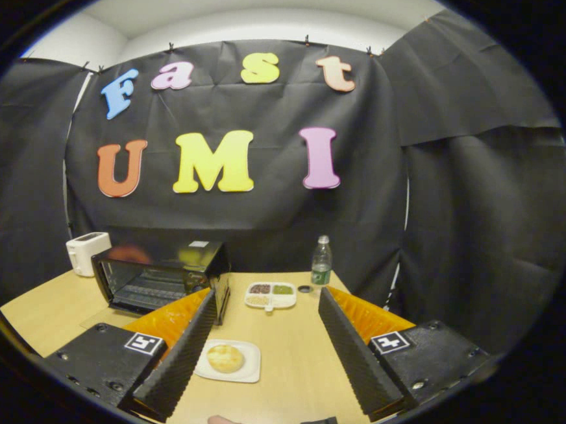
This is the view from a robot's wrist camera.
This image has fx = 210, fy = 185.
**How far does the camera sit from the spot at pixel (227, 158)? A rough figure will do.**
829 mm.

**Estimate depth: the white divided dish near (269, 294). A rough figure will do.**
620 mm.

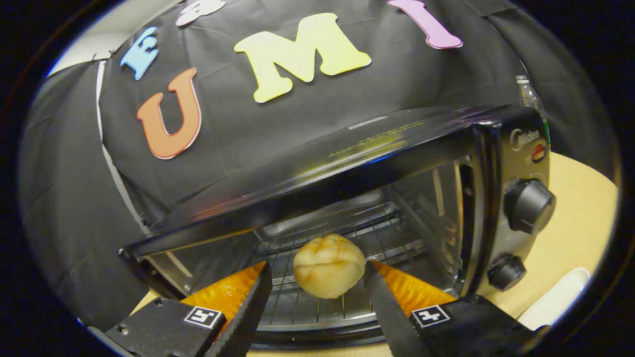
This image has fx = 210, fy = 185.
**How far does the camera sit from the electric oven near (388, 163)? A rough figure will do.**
76 mm.

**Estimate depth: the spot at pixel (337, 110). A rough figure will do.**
496 mm.

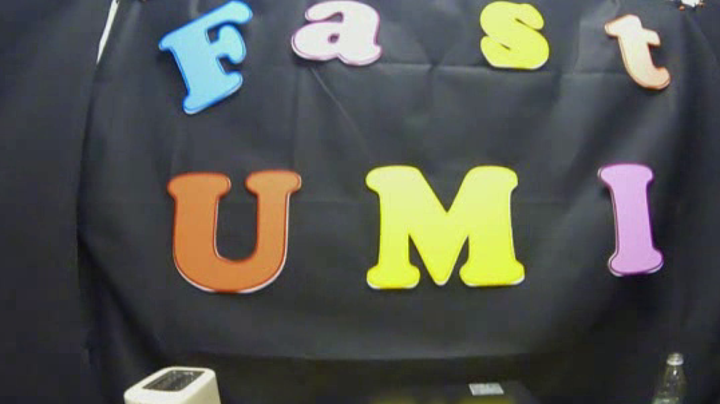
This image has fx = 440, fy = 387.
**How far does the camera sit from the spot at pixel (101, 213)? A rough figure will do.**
853 mm.

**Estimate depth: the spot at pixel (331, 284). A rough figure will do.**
829 mm.

